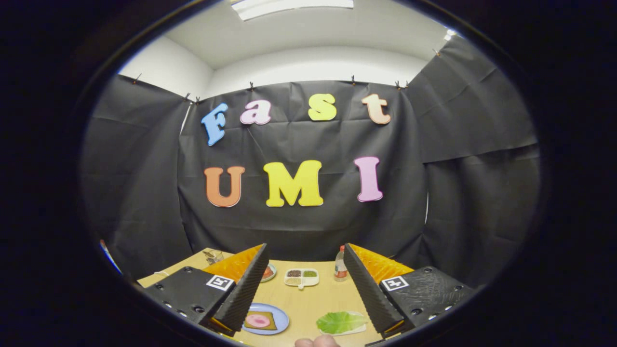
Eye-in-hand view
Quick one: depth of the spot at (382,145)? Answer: Close to 34 inches.
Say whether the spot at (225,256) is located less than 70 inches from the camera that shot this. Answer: yes
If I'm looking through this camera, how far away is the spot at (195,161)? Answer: The spot at (195,161) sits about 35 inches away.
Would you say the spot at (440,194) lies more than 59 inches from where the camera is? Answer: no
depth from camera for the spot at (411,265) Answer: About 31 inches.
